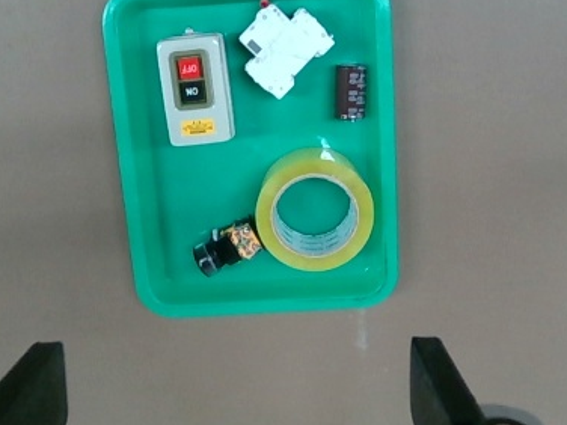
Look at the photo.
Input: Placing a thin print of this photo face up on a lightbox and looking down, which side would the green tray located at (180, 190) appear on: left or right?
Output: left
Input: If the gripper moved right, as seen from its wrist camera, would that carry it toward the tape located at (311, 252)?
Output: yes
